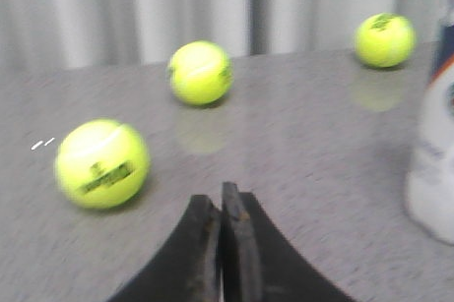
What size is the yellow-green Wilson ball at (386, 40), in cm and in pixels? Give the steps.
Physical span ≈ 6.9 cm
Edges: (356, 40), (415, 40)
Span in the image = 415 - 356 = 59 px
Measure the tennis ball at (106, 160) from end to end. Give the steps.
Physical span ≈ 7.2 cm
Edges: (58, 185), (144, 142)
Span in the image = sqrt((144 - 58)^2 + (185 - 142)^2) = 96 px
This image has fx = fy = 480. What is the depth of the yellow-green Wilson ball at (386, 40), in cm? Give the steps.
Distance from the camera = focal length * physical span / span in the image = 480 * 6.9 / 59 = 56.1 cm
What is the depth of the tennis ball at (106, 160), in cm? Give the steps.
Distance from the camera = focal length * physical span / span in the image = 480 * 7.2 / 96 = 36.0 cm
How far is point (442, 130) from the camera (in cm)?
31.6
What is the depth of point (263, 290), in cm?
7.3
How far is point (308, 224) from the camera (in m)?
0.367
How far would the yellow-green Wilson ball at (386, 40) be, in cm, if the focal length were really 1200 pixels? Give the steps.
Distance from the camera = focal length * physical span / span in the image = 1200 * 6.9 / 59 = 140.3 cm
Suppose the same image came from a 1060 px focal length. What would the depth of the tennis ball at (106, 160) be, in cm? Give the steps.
Distance from the camera = focal length * physical span / span in the image = 1060 * 7.2 / 96 = 79.5 cm
